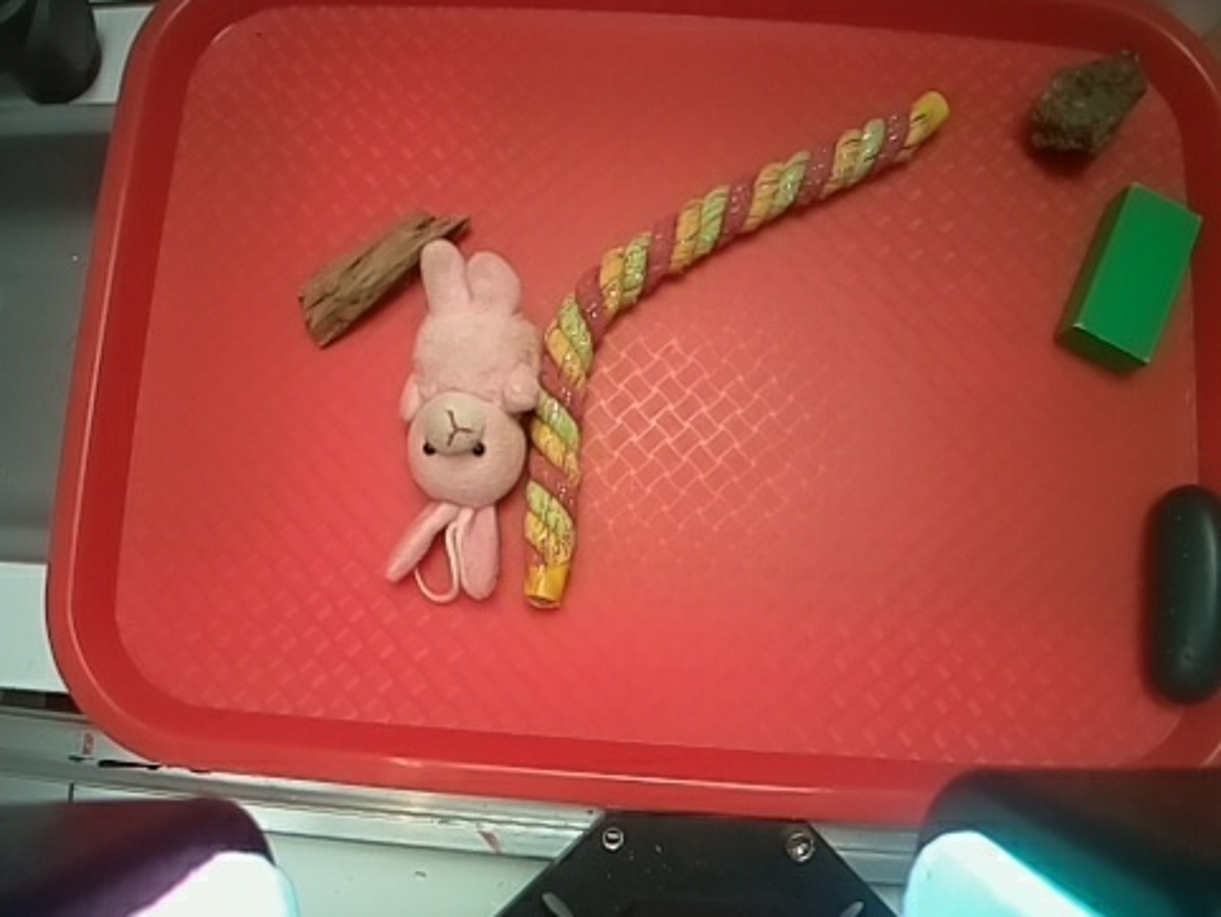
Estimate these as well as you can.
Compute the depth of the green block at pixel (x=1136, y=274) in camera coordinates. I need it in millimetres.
roughly 277 millimetres
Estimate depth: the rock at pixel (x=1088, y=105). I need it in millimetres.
roughly 276 millimetres
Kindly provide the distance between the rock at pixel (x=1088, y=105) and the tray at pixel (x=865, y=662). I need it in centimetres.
roughly 21.0 centimetres
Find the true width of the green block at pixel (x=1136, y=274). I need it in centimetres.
roughly 3.5 centimetres
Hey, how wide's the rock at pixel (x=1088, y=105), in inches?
roughly 1.2 inches
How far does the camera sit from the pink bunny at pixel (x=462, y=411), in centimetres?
roughly 25.7 centimetres
